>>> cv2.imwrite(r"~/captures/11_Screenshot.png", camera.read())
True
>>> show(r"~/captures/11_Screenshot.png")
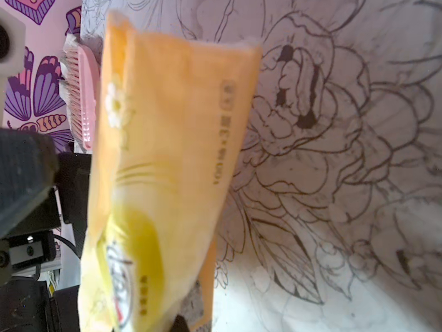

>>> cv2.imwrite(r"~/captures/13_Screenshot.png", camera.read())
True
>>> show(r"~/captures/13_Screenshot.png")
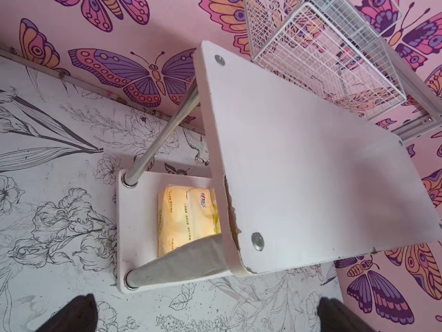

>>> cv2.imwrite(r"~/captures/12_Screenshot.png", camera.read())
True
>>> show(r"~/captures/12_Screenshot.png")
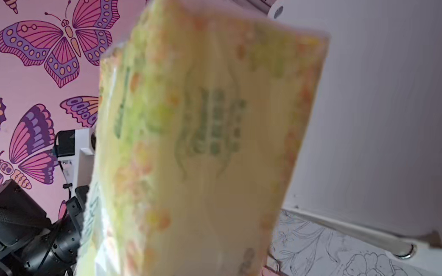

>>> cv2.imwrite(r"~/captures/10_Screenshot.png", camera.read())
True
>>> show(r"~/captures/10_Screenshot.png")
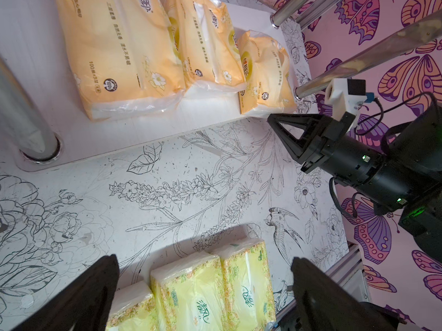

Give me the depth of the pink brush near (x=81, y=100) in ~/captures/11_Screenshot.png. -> 331 mm
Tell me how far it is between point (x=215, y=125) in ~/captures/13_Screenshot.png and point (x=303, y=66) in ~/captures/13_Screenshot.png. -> 444 mm
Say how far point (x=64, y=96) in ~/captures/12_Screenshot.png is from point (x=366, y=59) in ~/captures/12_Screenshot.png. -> 637 mm
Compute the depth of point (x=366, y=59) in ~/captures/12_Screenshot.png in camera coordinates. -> 205 mm
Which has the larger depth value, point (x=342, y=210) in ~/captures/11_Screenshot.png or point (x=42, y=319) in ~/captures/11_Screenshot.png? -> point (x=42, y=319) in ~/captures/11_Screenshot.png
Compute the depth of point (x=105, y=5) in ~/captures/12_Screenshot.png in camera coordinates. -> 667 mm
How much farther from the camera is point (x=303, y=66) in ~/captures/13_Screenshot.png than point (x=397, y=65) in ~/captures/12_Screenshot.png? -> 365 mm
